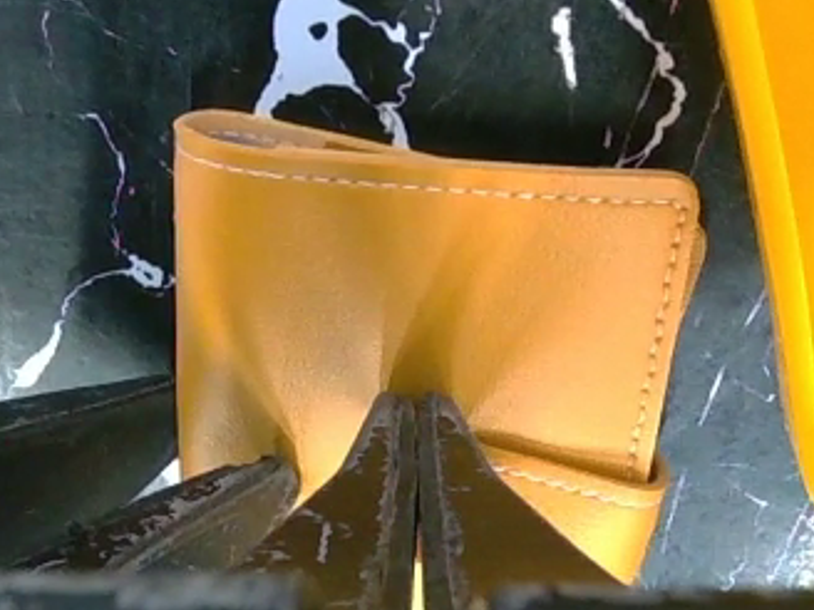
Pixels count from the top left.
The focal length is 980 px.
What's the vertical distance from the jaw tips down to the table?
The tips are 16 mm up.

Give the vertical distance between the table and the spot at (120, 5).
Its height is 0 mm.

